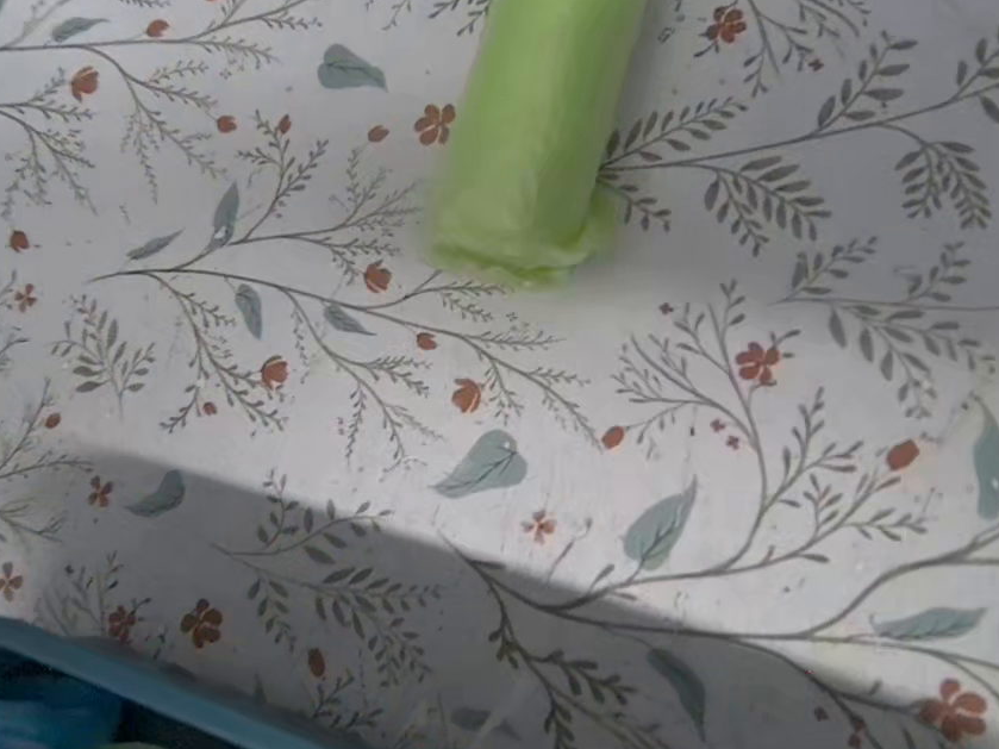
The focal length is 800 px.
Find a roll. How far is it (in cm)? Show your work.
Position in the image: (555, 51)
Opposite edges: (485, 30), (631, 59)
Span in the image = sqrt((631 - 485)^2 + (59 - 30)^2) = 149 px
Actual span: about 4.9 cm
Distance = focal length * actual span / span in the image = 800 * 4.9 / 149 = 26.3 cm
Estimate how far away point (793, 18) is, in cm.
27.9
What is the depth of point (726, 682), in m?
0.248
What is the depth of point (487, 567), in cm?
27.7
